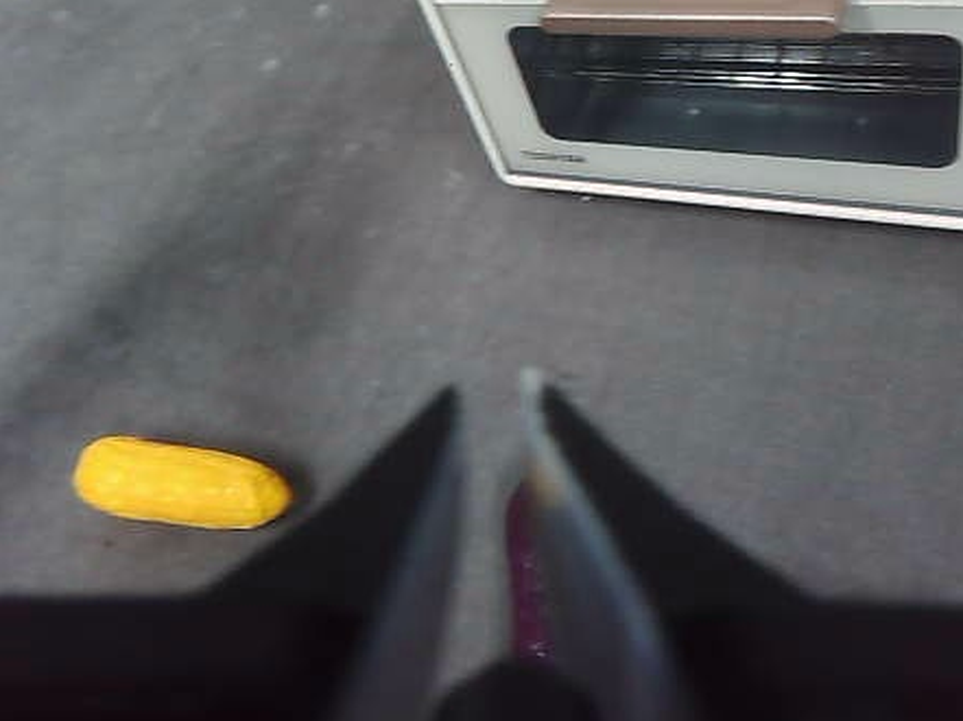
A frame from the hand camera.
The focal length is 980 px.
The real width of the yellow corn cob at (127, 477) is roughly 0.04m.
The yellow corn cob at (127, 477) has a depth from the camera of 0.54m.
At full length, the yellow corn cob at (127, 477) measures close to 0.13m.
